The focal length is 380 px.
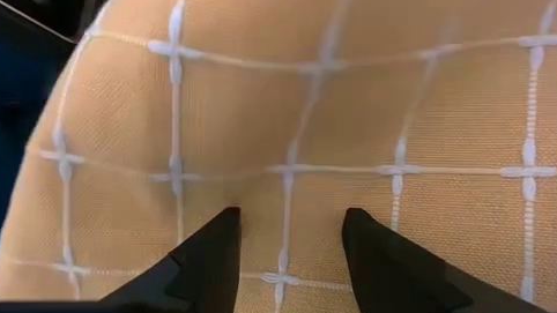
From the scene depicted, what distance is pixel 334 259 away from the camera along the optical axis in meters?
0.105

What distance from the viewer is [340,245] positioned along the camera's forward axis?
0.106 m

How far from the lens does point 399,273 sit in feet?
0.247

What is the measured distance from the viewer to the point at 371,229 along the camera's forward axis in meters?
0.093

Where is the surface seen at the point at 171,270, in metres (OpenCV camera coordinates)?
(-0.019, 0.021, 0.067)

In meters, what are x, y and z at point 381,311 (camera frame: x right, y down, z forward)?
(0.023, 0.034, 0.083)

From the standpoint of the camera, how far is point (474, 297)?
63 mm

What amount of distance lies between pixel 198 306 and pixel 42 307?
0.092 ft

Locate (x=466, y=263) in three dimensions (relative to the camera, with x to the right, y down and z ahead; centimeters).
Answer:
(4.8, 2.8, 9.8)

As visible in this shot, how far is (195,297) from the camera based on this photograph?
0.194 feet

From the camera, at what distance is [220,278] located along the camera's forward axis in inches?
2.90

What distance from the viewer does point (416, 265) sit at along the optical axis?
7.4cm

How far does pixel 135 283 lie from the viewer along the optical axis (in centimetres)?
6.2

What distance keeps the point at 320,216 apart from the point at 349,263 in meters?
0.015
